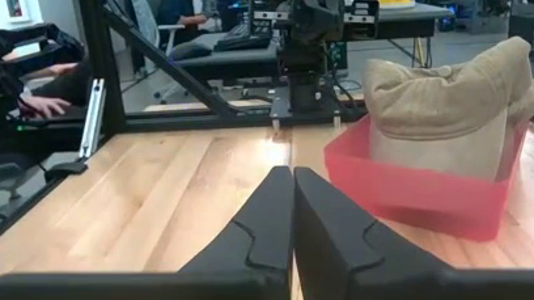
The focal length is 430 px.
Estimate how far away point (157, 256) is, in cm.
42.8
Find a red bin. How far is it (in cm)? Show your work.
Location: (449, 203)
Edge pixels: (330, 175), (512, 181)
Size in pixels = √((512 − 330)² + (181 − 175)²) = 182 px
Real size ≈ 17.5 cm
Depth = focal length × real size / size in pixels = 430 × 17.5 / 182 = 41.3 cm
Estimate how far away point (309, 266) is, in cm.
8.6
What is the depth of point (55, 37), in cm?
97.2
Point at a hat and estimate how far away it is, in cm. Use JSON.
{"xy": [441, 115], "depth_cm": 46.4}
